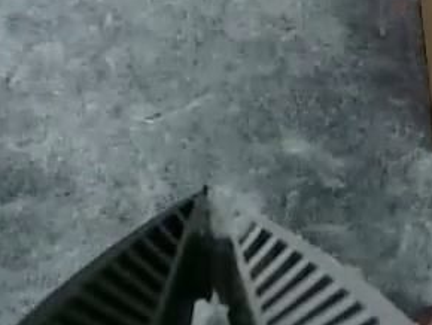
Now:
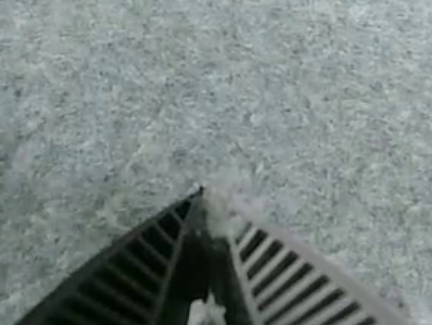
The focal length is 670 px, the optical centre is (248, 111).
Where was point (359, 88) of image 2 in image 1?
out of view
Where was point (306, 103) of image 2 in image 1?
out of view
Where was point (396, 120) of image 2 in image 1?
out of view
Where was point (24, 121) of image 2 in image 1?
out of view
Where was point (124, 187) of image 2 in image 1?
out of view
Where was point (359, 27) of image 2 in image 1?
out of view
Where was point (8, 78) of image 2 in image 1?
out of view
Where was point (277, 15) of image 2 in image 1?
out of view
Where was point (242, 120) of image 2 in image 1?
out of view
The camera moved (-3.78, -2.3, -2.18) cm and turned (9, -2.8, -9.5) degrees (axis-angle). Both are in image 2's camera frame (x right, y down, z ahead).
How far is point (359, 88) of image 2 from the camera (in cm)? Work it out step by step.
Same point in image 1: out of view, so can't triangulate
Estimated depth ≈ 28.6 cm
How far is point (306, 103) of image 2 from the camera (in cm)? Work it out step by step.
Same point in image 1: out of view, so can't triangulate
Estimated depth ≈ 27.6 cm
